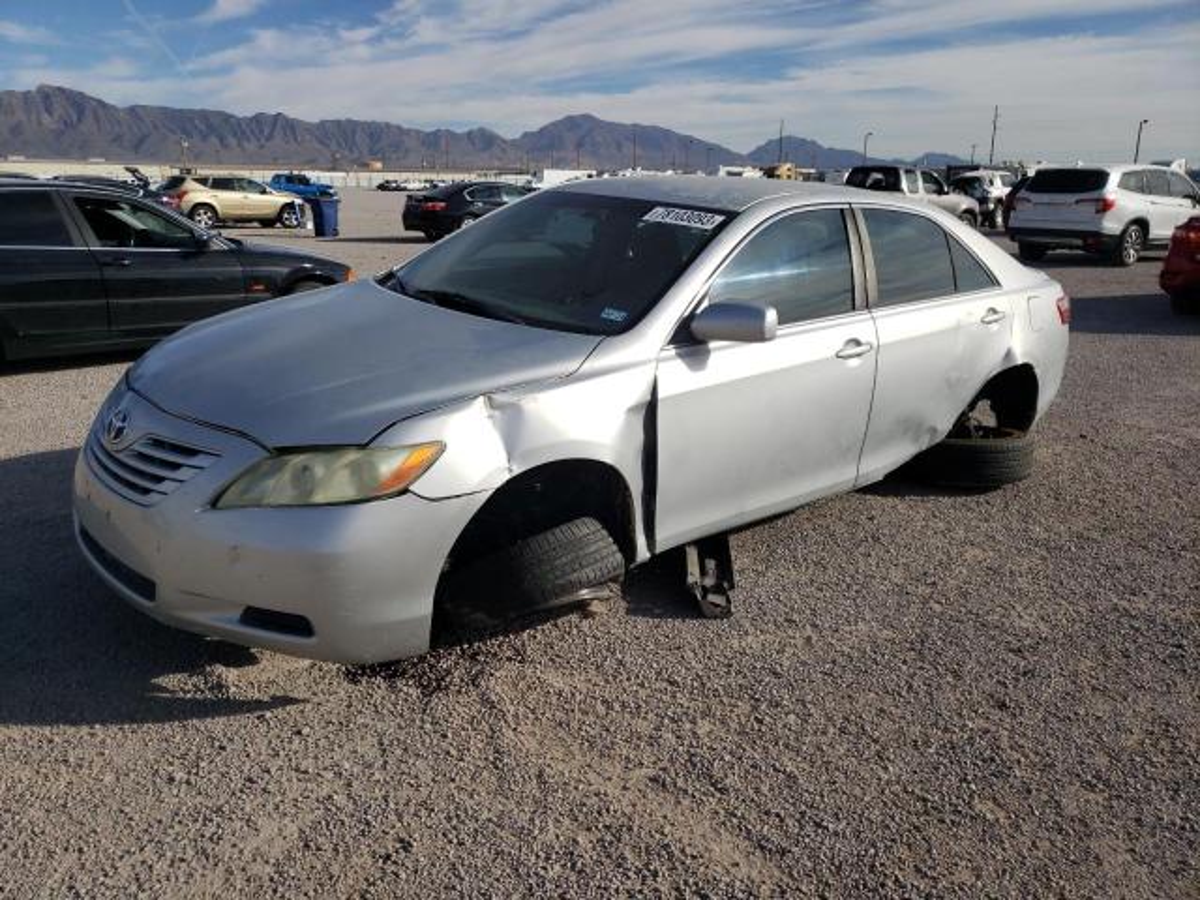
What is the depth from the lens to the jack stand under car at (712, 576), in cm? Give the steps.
Opposite edges: (707, 537), (713, 619)
True size across the line of sight ≈ 30.7 cm
Size in the image = √((713 − 707)² + (619 − 537)²) = 82 px
Focal length ≈ 980 px
Distance from the camera = focal length × true size ÷ size in the image = 980 × 30.7 ÷ 82 = 366.9 cm
